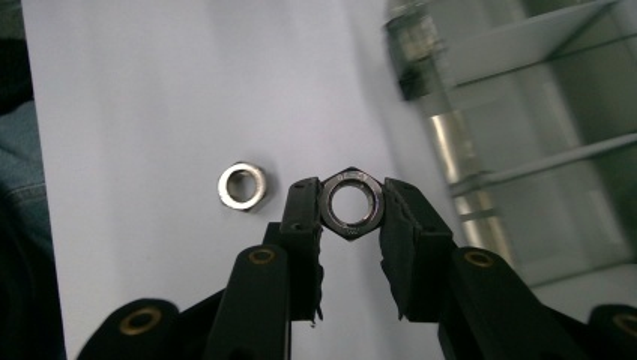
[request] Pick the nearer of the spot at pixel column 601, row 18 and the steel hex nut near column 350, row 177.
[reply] steel hex nut near column 350, row 177
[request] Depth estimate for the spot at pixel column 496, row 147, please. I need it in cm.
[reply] 14.7
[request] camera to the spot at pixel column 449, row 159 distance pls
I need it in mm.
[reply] 147
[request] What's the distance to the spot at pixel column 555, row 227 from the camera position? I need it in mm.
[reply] 140
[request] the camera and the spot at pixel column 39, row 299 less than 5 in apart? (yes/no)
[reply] no
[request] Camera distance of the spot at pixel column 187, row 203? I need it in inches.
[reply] 6.1
